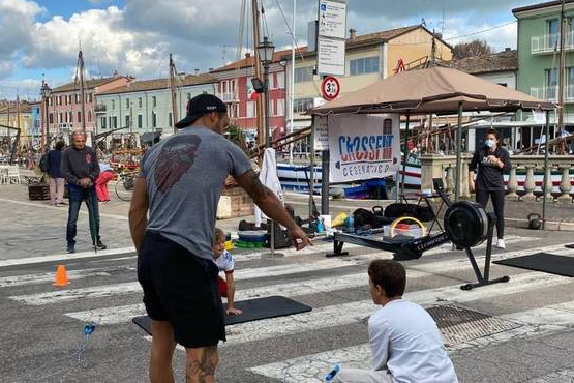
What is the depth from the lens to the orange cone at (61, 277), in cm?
775.4
